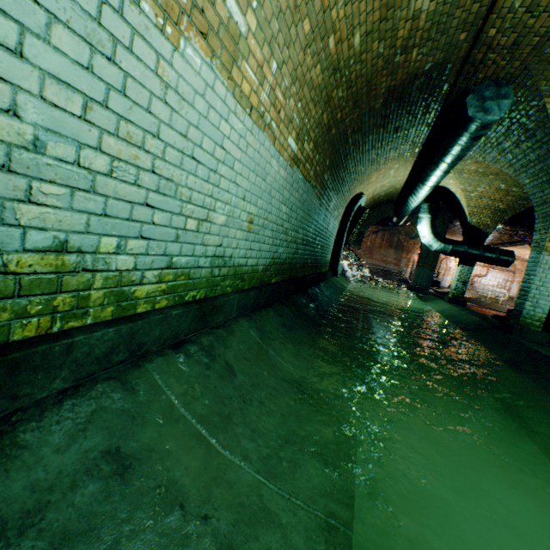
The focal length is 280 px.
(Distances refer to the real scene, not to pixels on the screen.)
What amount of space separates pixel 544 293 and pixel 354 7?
6.50 metres

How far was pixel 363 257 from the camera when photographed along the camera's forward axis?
100ft

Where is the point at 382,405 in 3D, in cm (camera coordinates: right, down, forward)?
(106, 128, 271)

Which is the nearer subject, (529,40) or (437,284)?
(529,40)

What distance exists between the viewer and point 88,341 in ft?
4.25

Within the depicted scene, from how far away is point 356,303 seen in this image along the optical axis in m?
7.62

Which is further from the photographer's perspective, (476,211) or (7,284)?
(476,211)

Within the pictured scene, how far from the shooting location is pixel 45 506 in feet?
2.93

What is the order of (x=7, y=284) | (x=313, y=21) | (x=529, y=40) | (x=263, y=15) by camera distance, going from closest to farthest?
(x=7, y=284)
(x=263, y=15)
(x=313, y=21)
(x=529, y=40)

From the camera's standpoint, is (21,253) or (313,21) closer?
(21,253)

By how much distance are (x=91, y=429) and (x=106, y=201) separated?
3.31 feet

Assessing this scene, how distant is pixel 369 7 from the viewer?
3045 mm

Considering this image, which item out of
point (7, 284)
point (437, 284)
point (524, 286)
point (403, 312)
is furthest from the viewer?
point (437, 284)

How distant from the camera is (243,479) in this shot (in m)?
1.34

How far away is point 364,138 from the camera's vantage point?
20.3 feet

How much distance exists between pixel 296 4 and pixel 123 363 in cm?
305

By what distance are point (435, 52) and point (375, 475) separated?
5.68 metres

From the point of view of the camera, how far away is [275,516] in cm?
122

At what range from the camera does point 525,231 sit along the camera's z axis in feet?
49.0

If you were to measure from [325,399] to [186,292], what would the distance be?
143cm

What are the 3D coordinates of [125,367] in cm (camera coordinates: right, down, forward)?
(-82, 51, 151)

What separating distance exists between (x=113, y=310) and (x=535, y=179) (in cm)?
825

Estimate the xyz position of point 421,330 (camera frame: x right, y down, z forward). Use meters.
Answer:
(3.58, 1.35, 6.71)
